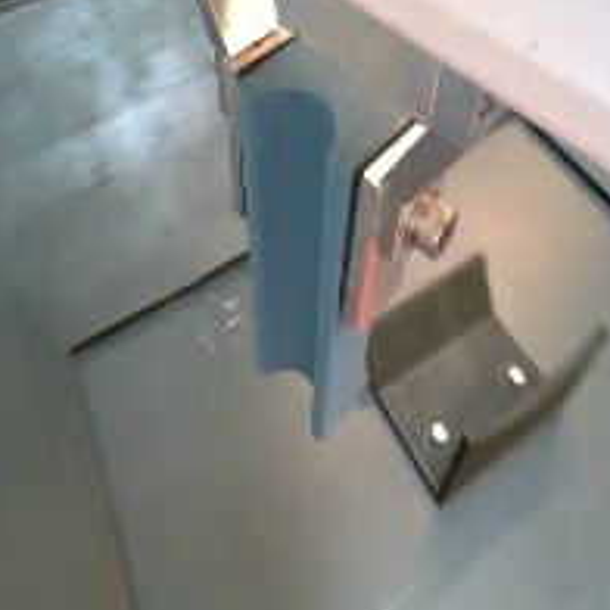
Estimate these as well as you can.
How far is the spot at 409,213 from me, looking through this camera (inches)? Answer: 4.5 in
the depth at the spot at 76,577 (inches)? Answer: 11.1 in
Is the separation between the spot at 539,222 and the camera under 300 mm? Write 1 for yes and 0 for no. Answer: 0
